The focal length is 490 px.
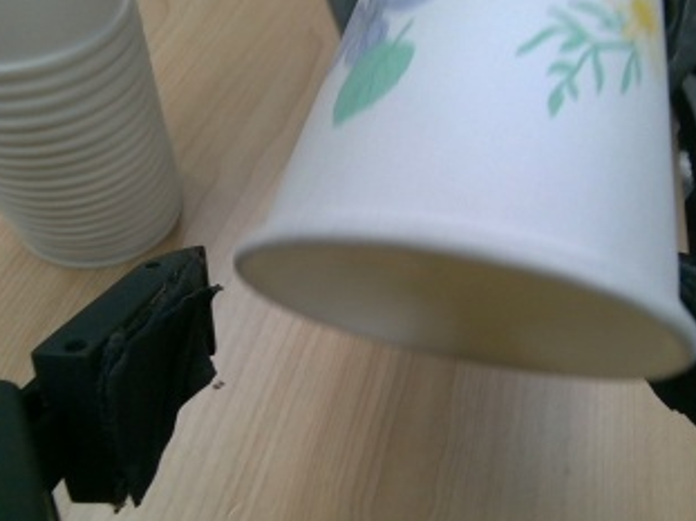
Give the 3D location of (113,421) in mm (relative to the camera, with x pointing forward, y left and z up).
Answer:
(68, 32, -22)

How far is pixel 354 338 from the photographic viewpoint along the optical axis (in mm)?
212

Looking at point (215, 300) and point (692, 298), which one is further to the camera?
point (215, 300)

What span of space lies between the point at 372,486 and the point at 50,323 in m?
0.14

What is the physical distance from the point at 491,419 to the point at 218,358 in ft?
0.38

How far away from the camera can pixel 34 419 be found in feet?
0.22

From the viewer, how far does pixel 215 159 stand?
25.6 centimetres

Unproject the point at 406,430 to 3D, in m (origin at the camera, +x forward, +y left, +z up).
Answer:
(0.194, -0.024, -0.069)

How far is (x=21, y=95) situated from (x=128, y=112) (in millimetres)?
34

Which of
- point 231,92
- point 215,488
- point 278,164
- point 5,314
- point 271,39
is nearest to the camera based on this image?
point 215,488

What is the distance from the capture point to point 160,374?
0.259ft

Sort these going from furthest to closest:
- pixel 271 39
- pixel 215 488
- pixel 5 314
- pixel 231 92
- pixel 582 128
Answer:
pixel 271 39, pixel 231 92, pixel 5 314, pixel 215 488, pixel 582 128

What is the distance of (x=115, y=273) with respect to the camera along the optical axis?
21.5 centimetres

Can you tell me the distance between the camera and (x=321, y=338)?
0.21 meters

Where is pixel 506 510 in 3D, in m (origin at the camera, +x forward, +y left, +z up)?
(0.182, -0.061, -0.096)

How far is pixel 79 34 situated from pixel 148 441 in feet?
0.40

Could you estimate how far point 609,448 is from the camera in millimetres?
200

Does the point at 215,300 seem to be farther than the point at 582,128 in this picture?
Yes

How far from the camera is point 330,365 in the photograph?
8.06 inches

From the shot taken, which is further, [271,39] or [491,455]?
[271,39]

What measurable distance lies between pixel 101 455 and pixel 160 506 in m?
0.12

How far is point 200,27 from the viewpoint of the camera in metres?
0.31

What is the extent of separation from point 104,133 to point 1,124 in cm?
2.8
